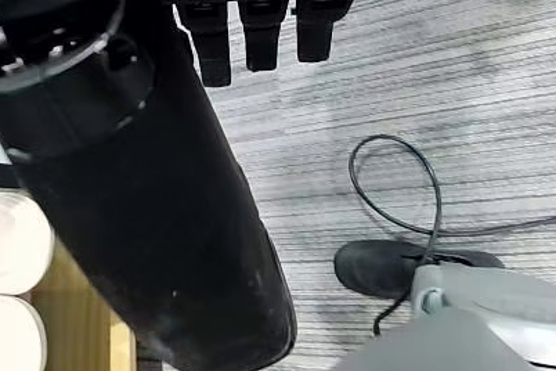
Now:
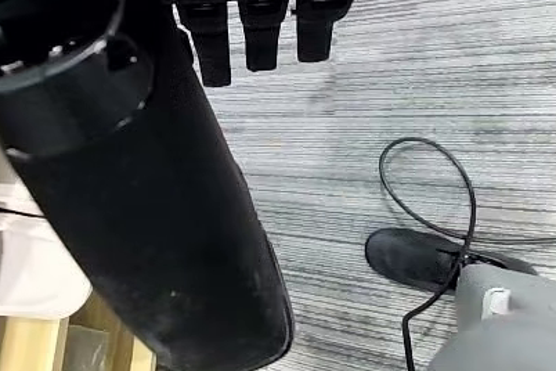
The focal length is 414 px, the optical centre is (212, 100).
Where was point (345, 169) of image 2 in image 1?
[304, 186]
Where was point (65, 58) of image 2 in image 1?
on the gripper
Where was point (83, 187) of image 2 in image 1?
on the gripper
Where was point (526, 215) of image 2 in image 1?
[481, 206]
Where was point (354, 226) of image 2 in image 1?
[321, 243]
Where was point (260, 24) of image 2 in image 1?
on the gripper
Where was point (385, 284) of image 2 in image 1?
[359, 299]
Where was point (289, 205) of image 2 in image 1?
hidden
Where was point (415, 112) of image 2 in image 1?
[362, 120]
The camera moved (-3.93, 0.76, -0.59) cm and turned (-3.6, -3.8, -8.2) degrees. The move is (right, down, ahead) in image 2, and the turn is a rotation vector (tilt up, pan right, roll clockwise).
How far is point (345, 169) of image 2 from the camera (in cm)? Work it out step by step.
Match in image 1: (304, 186)
Lens distortion: small
With the camera's turn undone = (304, 186) rotated by (3.6, 3.8, 8.2) degrees = (320, 175)
Disparity in x = 320 - 345 = -25 px
Pixels from centre = 320 - 212 = 108 px
Depth = (focal length * move right - pixels from centre * move ahead) / disparity = (414 * (-3.93) - 108 * (-0.59)) / (-25) = (-1627.02 - (-63.72)) / (-25) = -1563.3 / (-25) = 62.5 cm
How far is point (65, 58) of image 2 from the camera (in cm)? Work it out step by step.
Match in image 1: it moves with the camera, so can't triangulate
Estimated depth ≈ 6.0 cm
